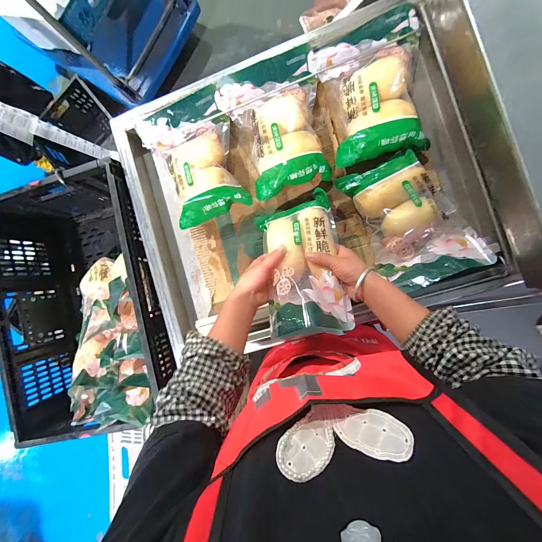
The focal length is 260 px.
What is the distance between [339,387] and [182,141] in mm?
593

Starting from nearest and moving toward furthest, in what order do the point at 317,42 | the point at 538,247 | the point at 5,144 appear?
the point at 538,247 → the point at 317,42 → the point at 5,144

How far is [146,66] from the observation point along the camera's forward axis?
1246 millimetres

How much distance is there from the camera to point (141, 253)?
0.62m

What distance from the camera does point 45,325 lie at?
749 mm

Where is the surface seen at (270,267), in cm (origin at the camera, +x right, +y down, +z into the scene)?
(-0.1, -0.7, 46.7)

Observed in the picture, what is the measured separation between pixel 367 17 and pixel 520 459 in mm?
704

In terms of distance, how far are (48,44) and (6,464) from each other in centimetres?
247.4

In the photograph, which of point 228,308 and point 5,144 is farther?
point 5,144

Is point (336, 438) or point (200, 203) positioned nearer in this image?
point (336, 438)

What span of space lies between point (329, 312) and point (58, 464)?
2.38 m

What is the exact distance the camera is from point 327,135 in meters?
0.56

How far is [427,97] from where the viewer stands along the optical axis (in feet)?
1.76

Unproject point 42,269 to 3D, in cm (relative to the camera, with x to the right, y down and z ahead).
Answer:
(-67.5, -0.4, 77.7)

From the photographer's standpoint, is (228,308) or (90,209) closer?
(228,308)

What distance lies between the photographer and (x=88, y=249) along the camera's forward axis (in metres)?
0.84

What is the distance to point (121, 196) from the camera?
59.4 centimetres

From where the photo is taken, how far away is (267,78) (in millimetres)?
536

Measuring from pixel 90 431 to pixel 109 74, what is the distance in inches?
56.06

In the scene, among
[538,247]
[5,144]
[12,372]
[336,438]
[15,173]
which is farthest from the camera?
[15,173]

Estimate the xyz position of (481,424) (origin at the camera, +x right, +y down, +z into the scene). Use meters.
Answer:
(0.152, 0.111, 0.190)

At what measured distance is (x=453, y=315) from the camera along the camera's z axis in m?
0.35

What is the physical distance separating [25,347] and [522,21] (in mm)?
1177
